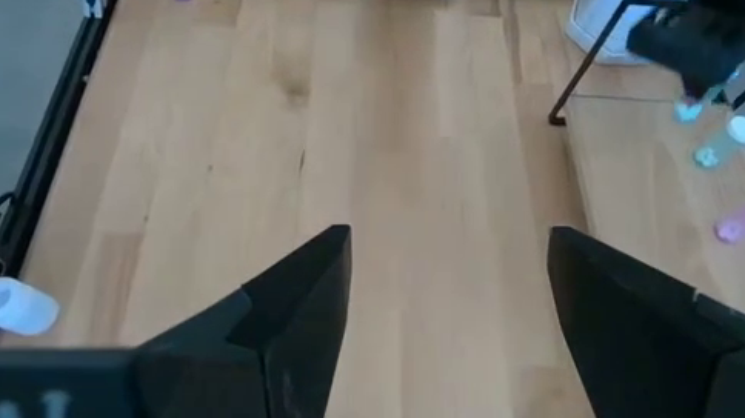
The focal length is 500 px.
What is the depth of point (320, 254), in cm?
8.8
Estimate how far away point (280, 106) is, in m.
0.544
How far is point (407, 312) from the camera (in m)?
0.450
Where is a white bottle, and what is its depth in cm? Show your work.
Position in the image: (8, 305)
Edges: (5, 329), (24, 284)
Size in the image = √((24 − 5)² + (329 − 284)²) = 49 px
Real size ≈ 3.4 cm
Depth = focal length × real size / size in the image = 500 × 3.4 / 49 = 34.7 cm
